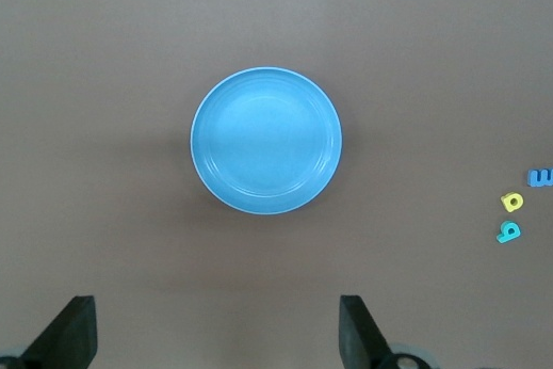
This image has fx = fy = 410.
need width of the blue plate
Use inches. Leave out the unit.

7.7

